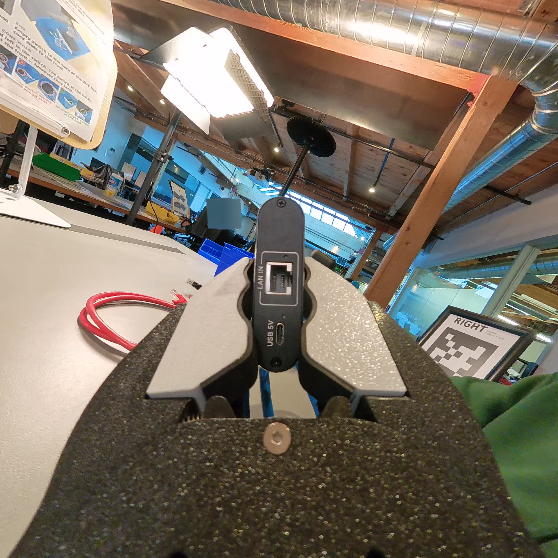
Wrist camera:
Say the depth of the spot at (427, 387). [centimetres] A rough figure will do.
Roughly 6 cm.

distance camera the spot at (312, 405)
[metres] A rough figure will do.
0.28 m, roughly.

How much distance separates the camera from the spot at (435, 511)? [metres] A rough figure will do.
Depth: 0.04 m.

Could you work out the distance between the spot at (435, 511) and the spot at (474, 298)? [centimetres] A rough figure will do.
Roughly 410 cm.

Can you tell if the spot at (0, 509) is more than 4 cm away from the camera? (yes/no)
Yes

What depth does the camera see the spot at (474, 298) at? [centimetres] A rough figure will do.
That's 317 cm.

